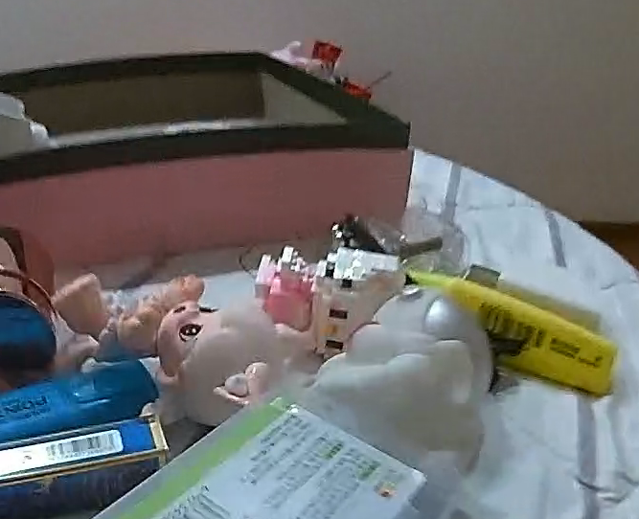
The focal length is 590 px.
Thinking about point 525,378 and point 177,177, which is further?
point 177,177

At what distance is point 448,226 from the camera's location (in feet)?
1.090

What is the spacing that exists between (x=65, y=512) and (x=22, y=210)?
0.145m

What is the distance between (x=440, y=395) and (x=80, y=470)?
9.6 cm

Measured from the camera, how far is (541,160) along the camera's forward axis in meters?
2.023

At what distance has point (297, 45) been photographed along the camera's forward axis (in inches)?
52.68

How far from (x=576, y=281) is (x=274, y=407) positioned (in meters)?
0.175

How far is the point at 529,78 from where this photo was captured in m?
1.837

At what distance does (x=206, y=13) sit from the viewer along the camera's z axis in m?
1.334

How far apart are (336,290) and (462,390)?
61 millimetres

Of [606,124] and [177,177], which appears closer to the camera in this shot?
[177,177]

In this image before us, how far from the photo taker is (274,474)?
12.5 cm

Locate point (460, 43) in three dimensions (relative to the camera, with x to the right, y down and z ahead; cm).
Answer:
(44.4, -65.9, 167.5)

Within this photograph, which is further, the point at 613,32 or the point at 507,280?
the point at 613,32

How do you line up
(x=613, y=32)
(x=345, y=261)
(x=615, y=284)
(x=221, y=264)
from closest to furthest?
1. (x=345, y=261)
2. (x=221, y=264)
3. (x=615, y=284)
4. (x=613, y=32)

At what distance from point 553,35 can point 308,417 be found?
2.024 meters

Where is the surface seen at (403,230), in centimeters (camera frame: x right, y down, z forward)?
(4.6, -1.7, 32.0)

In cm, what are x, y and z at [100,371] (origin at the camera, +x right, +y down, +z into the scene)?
(-6.8, 3.4, 17.3)

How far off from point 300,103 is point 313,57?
115.0cm

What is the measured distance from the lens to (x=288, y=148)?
0.276 m

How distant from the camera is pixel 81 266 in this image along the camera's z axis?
255mm

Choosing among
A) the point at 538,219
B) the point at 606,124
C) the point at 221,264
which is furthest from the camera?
the point at 606,124

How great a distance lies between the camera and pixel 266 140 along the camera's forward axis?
270 millimetres
